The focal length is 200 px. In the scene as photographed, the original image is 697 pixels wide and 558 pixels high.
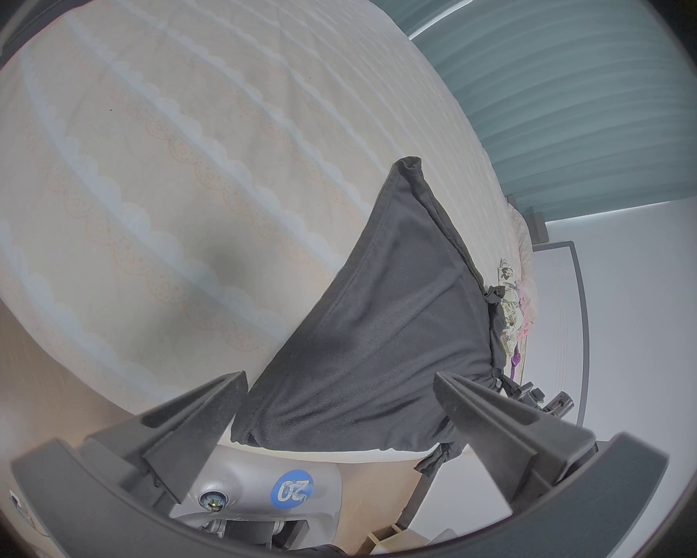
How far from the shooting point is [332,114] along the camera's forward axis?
20.1 cm

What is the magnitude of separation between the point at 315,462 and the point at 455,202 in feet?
1.66

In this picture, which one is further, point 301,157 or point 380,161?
point 380,161

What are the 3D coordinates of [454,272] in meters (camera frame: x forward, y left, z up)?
(0.343, -0.190, 0.012)

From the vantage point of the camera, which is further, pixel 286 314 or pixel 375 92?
pixel 375 92

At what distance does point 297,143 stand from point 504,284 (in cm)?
75.2

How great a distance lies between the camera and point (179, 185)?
104 mm

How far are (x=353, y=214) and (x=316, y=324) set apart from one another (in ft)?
0.38

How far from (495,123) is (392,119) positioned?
4.651 feet

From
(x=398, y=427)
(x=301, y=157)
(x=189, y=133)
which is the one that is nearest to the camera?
(x=189, y=133)

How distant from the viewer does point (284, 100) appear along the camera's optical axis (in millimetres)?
160

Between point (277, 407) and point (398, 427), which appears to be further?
point (398, 427)

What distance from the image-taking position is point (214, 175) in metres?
0.12

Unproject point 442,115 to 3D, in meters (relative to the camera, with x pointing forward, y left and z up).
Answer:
(0.507, -0.304, 0.518)

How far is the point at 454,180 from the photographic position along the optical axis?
16.99 inches

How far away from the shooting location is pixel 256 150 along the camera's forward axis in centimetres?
14.2

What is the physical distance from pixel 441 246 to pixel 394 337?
0.612 feet

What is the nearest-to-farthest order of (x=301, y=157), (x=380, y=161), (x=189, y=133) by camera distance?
1. (x=189, y=133)
2. (x=301, y=157)
3. (x=380, y=161)

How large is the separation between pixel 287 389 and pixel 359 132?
0.946 feet

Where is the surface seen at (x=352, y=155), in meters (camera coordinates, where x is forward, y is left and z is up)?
(0.213, -0.005, 0.142)

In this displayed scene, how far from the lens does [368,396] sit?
18.2cm

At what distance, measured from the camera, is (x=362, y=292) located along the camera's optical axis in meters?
0.19

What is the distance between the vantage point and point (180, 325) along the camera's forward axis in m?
0.10
